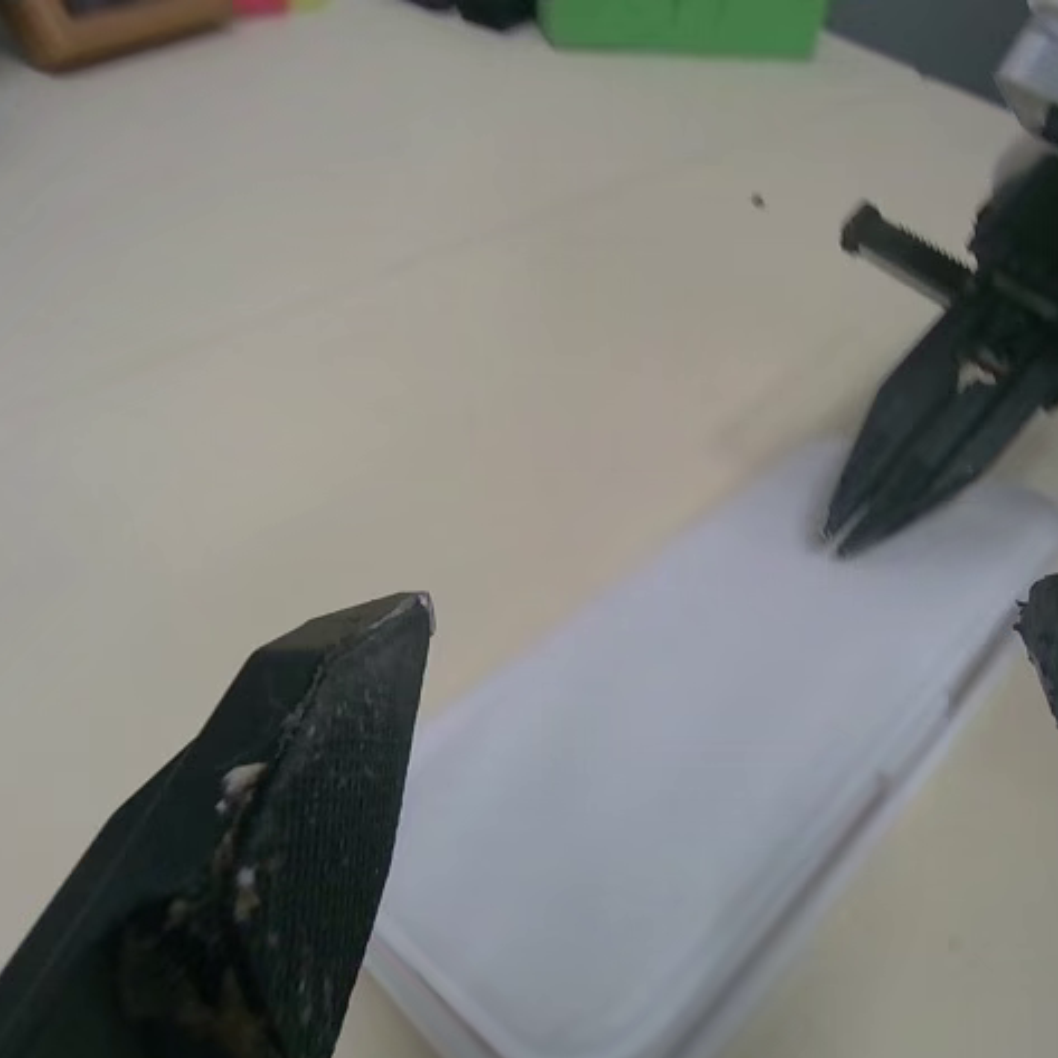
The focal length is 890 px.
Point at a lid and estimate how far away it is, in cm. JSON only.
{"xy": [649, 882], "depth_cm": 19.4}
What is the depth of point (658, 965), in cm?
18.3
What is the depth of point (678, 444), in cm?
29.3
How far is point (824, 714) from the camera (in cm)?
22.9
